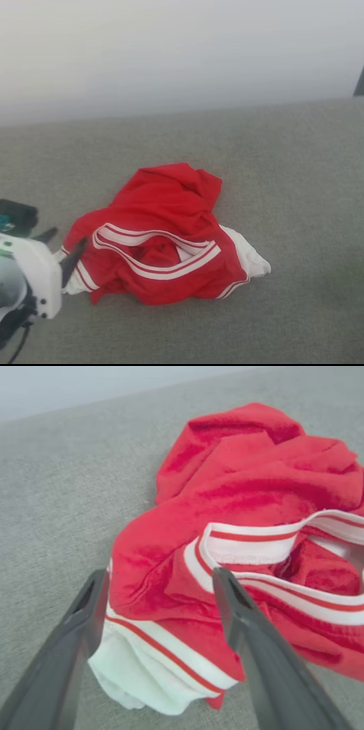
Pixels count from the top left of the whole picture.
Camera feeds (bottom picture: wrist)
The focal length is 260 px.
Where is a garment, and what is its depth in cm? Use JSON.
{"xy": [275, 486], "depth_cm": 16.3}
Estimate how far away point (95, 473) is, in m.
0.251
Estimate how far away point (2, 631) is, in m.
0.175
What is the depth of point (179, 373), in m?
0.506
